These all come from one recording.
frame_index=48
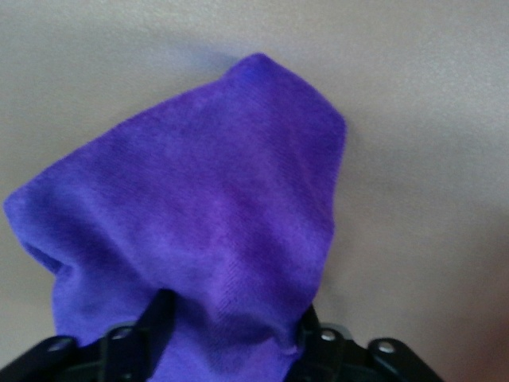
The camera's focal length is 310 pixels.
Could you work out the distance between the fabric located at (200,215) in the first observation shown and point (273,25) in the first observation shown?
Approximately 7.3 cm.

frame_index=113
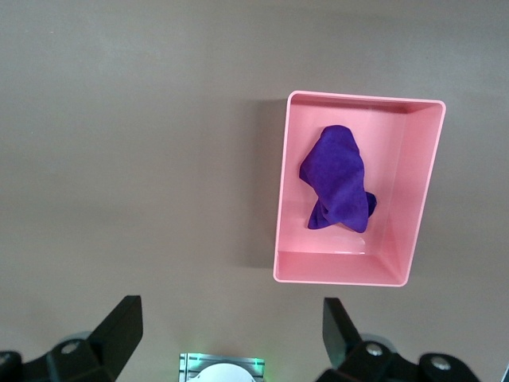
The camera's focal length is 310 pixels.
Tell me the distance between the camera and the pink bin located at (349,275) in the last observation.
Approximately 56.3 cm.

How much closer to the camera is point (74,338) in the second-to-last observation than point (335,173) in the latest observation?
44.2 cm.

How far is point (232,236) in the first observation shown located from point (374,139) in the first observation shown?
Approximately 6.6 cm.

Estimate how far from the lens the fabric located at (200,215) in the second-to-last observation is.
Approximately 11.5 cm.

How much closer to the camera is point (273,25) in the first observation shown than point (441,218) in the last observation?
50.8 cm.

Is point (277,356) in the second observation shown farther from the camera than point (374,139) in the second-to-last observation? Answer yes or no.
Yes.

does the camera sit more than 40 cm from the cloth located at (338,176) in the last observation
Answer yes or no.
Yes.

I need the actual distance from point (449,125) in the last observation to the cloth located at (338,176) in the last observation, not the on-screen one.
Approximately 23.0 cm.

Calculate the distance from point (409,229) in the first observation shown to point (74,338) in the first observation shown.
Approximately 13.7 cm.

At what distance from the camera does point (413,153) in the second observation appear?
Approximately 53.8 cm.

